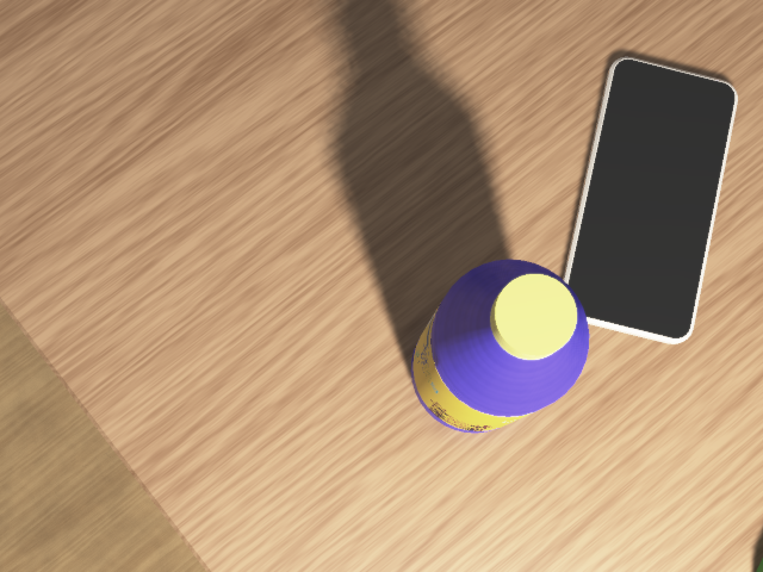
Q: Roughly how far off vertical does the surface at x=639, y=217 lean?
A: 90 degrees
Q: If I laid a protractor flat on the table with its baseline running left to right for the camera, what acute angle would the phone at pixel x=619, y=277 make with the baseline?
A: 76 degrees
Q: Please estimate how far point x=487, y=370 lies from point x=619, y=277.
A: 17.5 centimetres
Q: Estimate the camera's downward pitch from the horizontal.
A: 79 degrees
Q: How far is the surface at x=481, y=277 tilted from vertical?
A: 27 degrees
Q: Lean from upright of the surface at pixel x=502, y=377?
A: 27 degrees
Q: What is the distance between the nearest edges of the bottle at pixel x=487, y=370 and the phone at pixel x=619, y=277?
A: 2.3 centimetres
